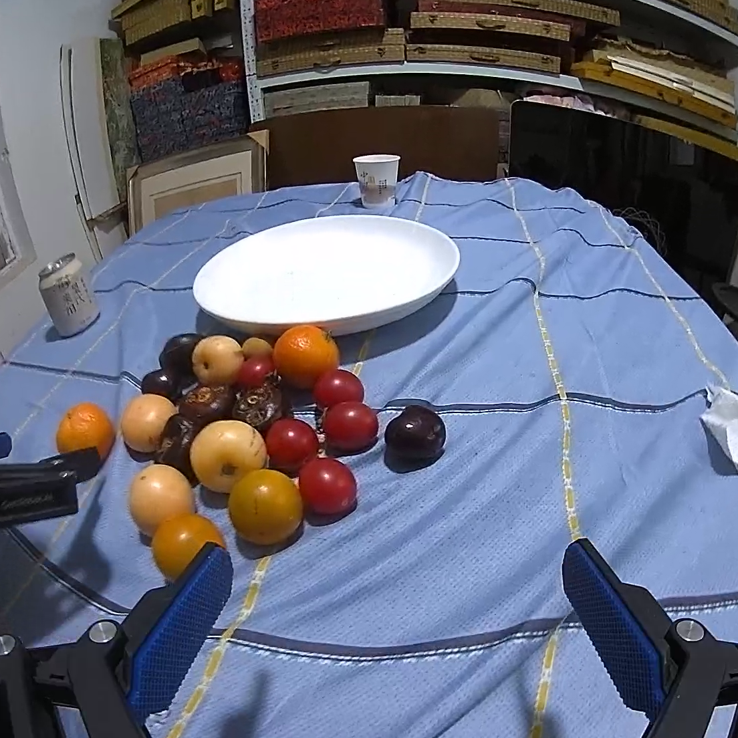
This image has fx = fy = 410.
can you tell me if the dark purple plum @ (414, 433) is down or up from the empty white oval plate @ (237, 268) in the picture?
down
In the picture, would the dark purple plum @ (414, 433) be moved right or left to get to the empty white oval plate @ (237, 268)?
left
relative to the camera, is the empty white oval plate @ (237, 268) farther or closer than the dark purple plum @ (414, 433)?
farther
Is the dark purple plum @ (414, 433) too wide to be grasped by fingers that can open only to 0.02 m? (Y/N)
Y
